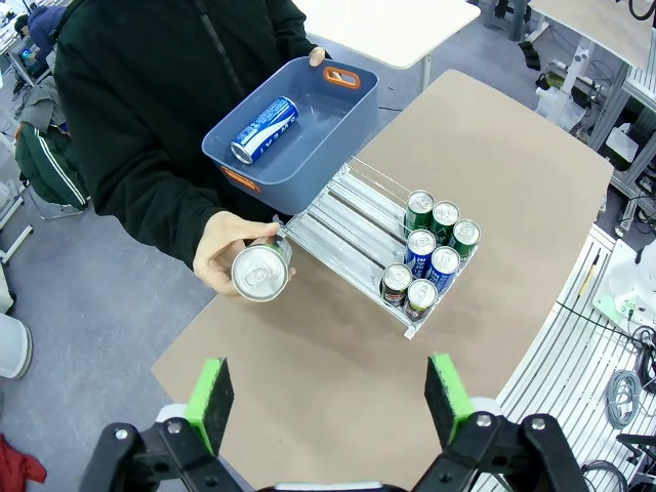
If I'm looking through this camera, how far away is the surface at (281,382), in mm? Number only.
704
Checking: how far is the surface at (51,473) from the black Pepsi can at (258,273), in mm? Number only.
2191
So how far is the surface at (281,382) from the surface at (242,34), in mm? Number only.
694
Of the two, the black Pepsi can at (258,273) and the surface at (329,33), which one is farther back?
surface at (329,33)
